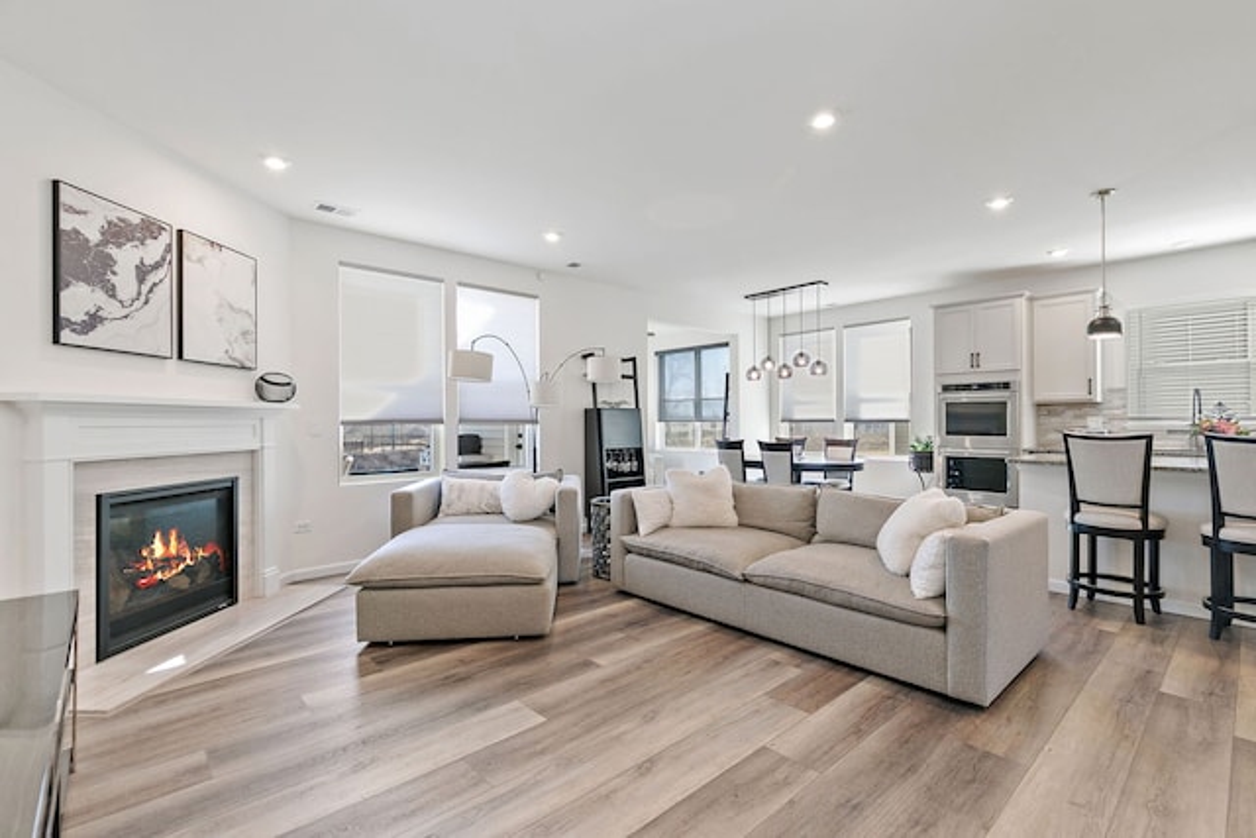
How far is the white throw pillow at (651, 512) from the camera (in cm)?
401.2
